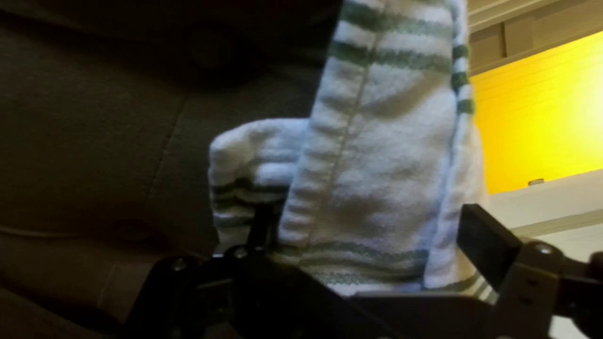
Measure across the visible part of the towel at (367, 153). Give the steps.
Actual size ≈ 12.1 cm
Opposite edges: (210, 166), (480, 144)
Apparent size = √((480 - 210)² + (166 - 144)²) = 271 px
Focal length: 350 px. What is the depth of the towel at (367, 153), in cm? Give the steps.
Depth = focal length · actual size / apparent size = 350 · 12.1 / 271 = 15.6 cm
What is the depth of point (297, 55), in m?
0.137
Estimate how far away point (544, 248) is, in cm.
11.5
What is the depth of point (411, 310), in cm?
9.0
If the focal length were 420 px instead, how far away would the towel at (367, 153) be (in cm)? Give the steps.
Depth = focal length · actual size / apparent size = 420 · 12.1 / 271 = 18.8 cm
